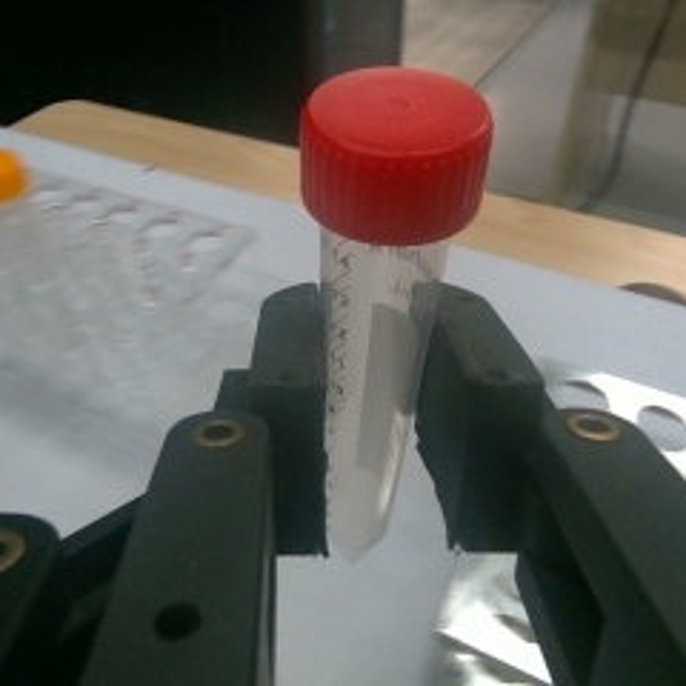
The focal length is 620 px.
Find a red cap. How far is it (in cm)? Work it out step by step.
Position in the image: (395, 121)
Endpoints: (301, 155), (487, 155)
Apparent span = 487 - 301 = 186 px
Actual span ≈ 1.9 cm
Distance = focal length * actual span / apparent span = 620 * 1.9 / 186 = 6.3 cm
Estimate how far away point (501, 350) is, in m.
0.08
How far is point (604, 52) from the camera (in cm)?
129.7
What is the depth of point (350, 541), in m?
0.13
